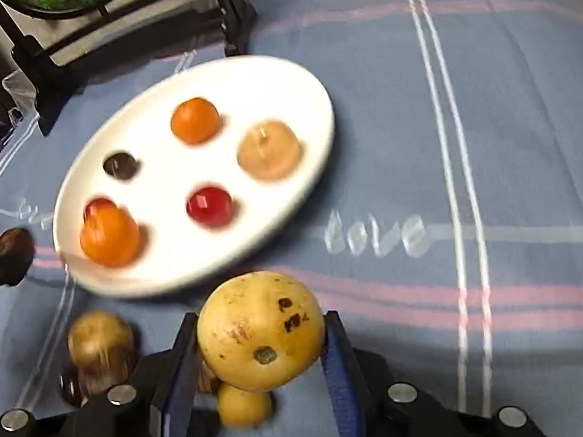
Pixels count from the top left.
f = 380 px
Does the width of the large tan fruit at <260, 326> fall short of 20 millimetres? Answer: no
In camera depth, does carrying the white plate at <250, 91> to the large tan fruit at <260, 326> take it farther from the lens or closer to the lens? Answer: closer
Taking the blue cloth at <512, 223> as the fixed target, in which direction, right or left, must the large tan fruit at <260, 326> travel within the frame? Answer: right
